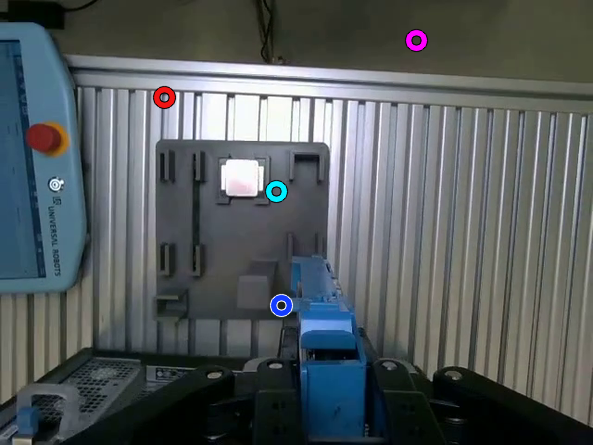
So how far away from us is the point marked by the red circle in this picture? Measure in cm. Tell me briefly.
Maybe 43.6 centimetres.
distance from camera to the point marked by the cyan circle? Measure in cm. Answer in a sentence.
The depth is 43.8 centimetres.
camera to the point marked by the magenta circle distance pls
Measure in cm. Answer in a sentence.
It's roughly 124.5 centimetres from the lens.
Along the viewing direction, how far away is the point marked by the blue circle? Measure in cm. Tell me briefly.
44.9 centimetres from the camera.
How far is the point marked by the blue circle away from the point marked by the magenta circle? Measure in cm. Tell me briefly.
Just about 116.9 centimetres.
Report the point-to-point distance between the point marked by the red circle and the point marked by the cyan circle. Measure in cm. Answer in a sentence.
I get 17.6 centimetres.
